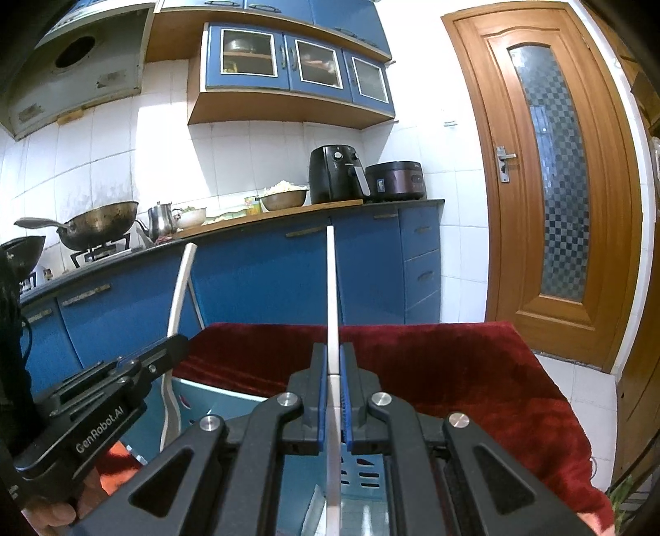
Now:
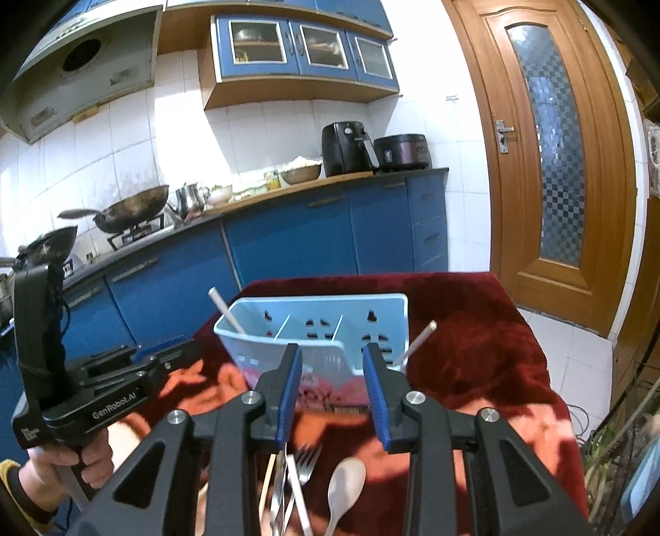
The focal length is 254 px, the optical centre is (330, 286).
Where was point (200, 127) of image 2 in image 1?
[182, 142]
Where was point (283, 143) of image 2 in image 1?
[268, 166]
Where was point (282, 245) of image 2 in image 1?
[253, 280]
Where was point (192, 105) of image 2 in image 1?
[176, 117]
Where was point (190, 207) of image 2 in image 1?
[161, 229]
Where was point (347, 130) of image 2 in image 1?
[337, 154]
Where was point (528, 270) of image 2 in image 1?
[528, 308]
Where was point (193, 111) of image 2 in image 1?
[176, 124]
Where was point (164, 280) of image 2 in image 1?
[117, 310]
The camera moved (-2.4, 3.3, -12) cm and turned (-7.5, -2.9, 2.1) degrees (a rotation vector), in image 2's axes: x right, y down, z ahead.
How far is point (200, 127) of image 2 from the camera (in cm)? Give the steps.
Same point in image 1: (182, 142)
Lens distortion: too large to triangulate
Depth ≈ 91.4 cm
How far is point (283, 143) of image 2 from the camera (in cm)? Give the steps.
Same point in image 1: (268, 166)
Lens distortion: too large to triangulate
Depth ≈ 118.7 cm
